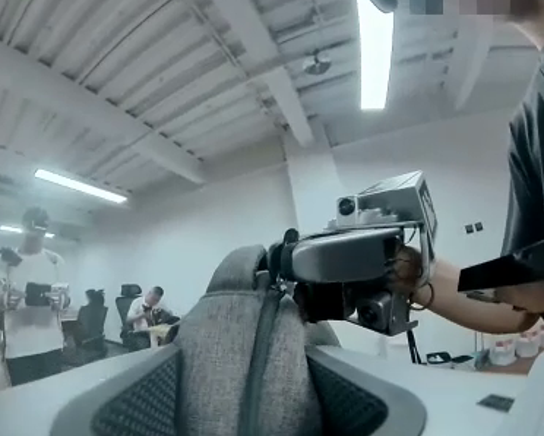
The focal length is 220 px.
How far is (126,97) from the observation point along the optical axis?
1765 mm

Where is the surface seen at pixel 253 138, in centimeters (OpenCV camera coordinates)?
(-23.1, -107.9, 290.1)

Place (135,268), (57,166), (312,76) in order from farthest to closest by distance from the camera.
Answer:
1. (135,268)
2. (57,166)
3. (312,76)

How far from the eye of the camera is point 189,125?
2423 millimetres

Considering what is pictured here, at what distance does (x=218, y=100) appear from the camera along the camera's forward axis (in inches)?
84.72

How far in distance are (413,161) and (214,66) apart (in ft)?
7.465

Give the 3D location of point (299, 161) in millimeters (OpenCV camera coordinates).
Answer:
(324, -665, 2595)

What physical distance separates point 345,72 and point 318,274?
2.496m

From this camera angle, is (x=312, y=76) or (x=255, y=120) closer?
(x=312, y=76)

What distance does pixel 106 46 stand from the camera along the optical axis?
3.969 ft

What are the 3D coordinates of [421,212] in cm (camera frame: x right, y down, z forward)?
(11.9, -0.5, 16.3)

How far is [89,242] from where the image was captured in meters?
3.826

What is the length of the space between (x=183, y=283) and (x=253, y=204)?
5.075 ft

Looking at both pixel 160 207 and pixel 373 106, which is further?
pixel 160 207

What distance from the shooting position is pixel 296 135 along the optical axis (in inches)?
92.76

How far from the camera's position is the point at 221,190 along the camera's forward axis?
10.168ft

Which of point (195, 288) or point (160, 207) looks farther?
point (160, 207)

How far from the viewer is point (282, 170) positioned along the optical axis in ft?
9.503

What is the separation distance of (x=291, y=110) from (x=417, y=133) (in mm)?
1575

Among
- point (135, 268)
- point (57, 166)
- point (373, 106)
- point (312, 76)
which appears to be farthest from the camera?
point (135, 268)

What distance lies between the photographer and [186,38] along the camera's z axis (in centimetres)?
141.3

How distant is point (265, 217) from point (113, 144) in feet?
7.173

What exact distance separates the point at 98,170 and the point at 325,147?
10.524 ft
